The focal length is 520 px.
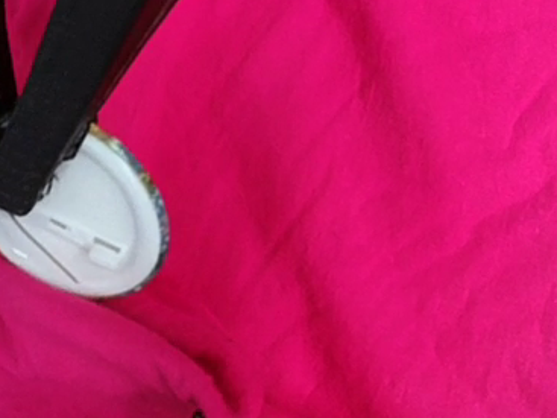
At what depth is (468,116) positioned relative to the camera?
0.157 meters

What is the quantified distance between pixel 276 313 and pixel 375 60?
0.084 metres

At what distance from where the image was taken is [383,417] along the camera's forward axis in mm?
151

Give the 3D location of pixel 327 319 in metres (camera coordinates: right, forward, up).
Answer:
(0.015, 0.154, -0.033)

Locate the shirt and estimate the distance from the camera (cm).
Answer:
(454, 120), 15.7 cm

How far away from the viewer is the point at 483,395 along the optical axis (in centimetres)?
15.1

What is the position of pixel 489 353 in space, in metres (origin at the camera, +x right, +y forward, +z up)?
(0.067, 0.152, -0.046)

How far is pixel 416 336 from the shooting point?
0.153 m

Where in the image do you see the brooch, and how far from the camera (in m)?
(87, 234), 0.091 m

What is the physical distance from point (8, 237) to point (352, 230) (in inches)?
3.84

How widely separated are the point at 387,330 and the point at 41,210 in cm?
10.6

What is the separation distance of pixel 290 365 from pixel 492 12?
0.132 m

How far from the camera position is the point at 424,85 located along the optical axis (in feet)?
0.518

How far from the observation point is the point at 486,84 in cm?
15.8

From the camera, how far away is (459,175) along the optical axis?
15.6 cm

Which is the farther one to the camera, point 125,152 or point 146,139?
point 146,139

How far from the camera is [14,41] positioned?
0.164 m

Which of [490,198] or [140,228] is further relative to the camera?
[490,198]

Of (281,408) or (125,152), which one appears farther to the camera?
(281,408)
